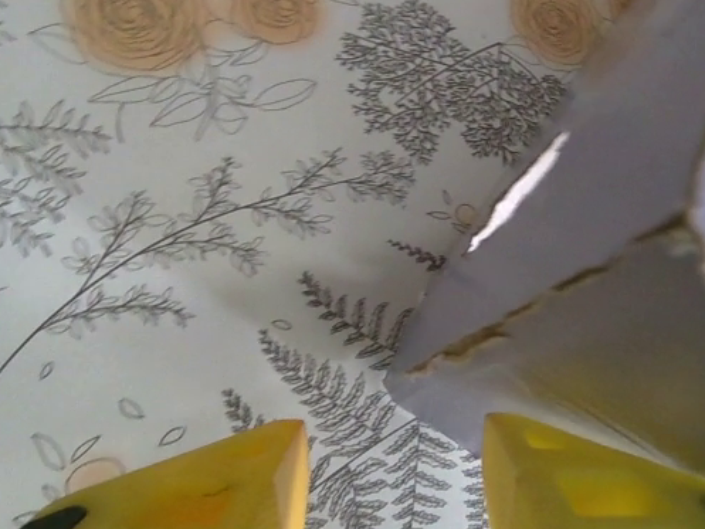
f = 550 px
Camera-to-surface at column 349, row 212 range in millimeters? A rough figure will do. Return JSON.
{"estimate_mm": 167}
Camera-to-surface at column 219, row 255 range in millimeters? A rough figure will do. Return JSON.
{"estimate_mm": 156}
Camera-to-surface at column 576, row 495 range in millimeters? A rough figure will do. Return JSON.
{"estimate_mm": 72}
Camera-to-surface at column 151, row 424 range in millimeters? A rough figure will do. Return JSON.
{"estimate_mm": 144}
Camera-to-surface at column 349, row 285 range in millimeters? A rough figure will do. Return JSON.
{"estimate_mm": 163}
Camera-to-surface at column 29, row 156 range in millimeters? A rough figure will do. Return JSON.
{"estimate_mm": 149}
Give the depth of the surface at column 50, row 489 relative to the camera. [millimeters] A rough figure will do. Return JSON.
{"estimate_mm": 136}
